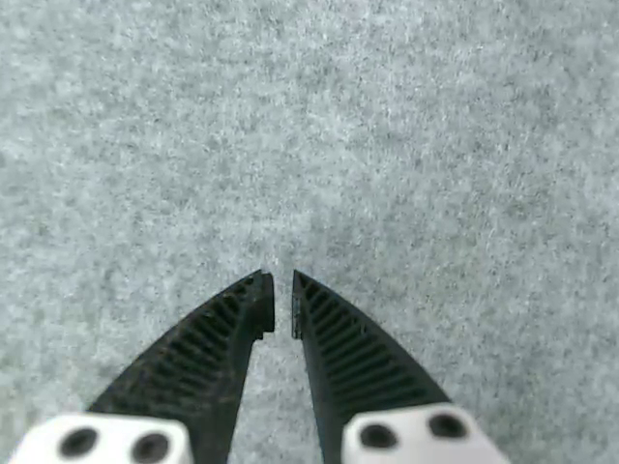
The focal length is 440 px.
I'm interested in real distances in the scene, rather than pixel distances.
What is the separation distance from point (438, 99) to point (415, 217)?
43 mm

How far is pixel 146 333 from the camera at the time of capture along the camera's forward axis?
146 mm

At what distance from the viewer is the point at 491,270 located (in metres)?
0.16

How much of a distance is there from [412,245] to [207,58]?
95mm

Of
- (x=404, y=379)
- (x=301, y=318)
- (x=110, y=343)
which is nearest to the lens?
(x=404, y=379)

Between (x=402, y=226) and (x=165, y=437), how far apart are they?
10.6 centimetres

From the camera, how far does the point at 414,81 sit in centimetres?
15.4

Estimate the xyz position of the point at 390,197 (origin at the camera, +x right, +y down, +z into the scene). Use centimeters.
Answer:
(3.0, -1.0, 15.4)

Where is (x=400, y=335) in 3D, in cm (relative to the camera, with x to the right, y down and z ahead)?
(3.5, 3.9, 15.7)

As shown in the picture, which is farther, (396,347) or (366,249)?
(366,249)

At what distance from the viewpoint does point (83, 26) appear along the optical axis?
142mm

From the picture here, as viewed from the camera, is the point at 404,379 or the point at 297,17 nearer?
the point at 404,379

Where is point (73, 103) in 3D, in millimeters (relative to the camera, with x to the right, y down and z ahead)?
(-74, -40, 142)

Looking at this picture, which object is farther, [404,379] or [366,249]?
[366,249]

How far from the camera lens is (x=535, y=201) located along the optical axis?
16.3cm

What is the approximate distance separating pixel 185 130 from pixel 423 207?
86 millimetres

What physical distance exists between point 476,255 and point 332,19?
9.8cm

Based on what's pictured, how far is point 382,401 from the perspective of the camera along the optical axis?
0.09 metres

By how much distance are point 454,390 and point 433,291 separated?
0.120ft

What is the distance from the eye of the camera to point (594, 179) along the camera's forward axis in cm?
16.6

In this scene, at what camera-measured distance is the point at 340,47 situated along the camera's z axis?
151mm

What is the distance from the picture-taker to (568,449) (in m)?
0.17

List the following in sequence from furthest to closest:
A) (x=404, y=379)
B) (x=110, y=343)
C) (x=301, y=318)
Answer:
(x=110, y=343) → (x=301, y=318) → (x=404, y=379)
